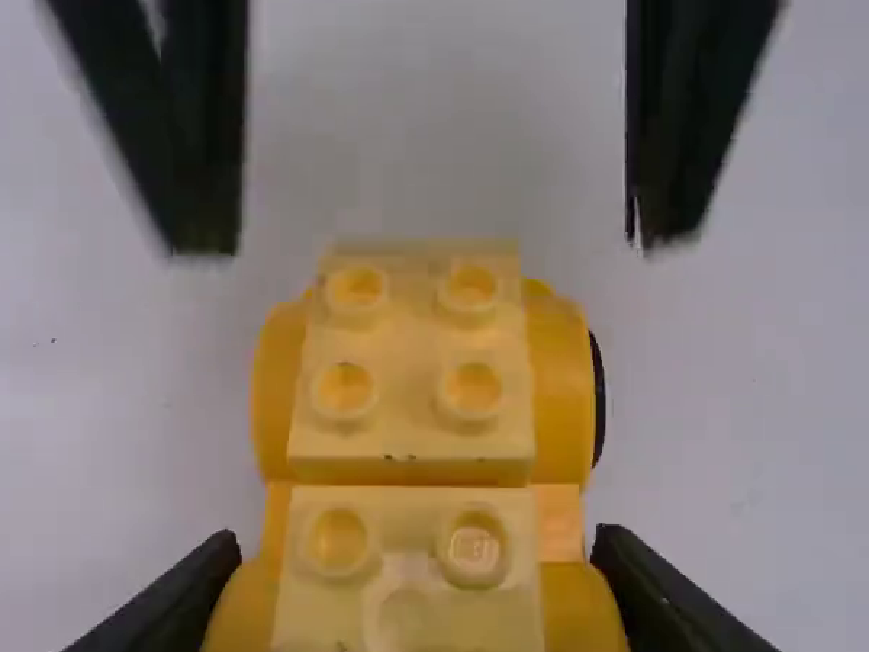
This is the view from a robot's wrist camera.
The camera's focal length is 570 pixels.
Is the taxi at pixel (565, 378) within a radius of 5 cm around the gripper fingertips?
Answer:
Yes
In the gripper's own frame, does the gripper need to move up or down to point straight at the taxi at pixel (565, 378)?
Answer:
Up
